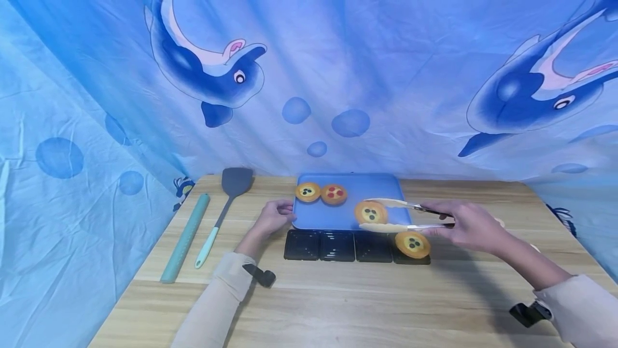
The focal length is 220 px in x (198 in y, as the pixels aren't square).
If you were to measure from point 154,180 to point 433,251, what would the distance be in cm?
68.9

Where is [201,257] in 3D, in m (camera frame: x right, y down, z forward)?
(-0.257, 0.211, 0.510)

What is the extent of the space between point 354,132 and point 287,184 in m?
0.277

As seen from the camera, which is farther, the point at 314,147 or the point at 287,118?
the point at 314,147

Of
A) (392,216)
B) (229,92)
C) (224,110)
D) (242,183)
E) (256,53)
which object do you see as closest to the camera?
(256,53)

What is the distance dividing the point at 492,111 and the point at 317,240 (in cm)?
46.8

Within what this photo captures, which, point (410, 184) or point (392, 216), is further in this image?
point (410, 184)

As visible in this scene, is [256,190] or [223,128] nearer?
[223,128]

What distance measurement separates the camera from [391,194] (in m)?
0.642

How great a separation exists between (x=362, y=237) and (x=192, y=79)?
1.787 feet

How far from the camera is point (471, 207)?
0.377 m

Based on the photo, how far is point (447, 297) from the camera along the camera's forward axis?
448 mm

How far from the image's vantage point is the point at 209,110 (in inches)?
21.08

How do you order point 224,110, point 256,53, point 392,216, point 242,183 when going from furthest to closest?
1. point 242,183
2. point 392,216
3. point 224,110
4. point 256,53

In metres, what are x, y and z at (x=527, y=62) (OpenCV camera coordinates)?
(0.333, -0.192, 0.350)

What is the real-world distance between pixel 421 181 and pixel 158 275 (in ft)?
2.458

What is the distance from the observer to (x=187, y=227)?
55.9cm

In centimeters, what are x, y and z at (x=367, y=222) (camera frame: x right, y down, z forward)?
(10.9, 11.1, 45.6)

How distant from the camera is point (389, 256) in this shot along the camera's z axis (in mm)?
511

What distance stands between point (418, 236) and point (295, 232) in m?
0.286

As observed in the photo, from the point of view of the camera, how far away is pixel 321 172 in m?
0.707

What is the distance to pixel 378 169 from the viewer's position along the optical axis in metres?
0.664

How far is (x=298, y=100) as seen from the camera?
506mm
